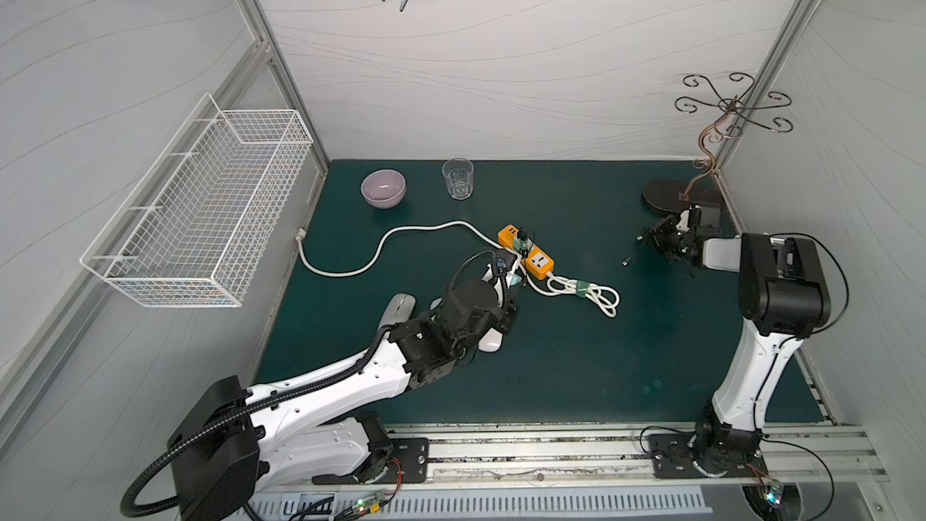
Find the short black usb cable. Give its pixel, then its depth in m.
(627, 263), 1.018 m
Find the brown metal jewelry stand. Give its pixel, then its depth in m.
(690, 199), 1.139 m
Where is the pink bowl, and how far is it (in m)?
(383, 188), 1.130 m
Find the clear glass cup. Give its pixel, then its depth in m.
(458, 173), 1.159 m
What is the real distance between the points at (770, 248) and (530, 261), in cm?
51.7
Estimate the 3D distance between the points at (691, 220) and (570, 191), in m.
0.338
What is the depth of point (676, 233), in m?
0.933
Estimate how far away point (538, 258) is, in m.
0.993
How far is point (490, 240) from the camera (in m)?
1.051
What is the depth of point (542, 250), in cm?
100.8
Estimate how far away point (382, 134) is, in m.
1.202
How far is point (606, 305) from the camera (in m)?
0.937
